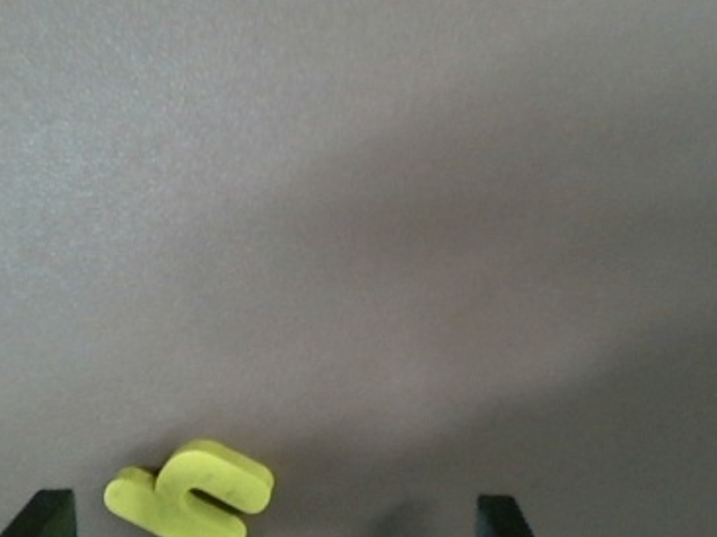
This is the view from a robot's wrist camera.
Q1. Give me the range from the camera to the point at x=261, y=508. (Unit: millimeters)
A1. 169

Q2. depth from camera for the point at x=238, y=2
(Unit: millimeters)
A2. 162

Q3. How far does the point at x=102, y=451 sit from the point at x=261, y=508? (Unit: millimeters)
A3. 41

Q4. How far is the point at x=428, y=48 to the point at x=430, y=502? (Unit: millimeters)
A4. 103

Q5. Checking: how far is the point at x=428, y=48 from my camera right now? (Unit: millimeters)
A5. 163

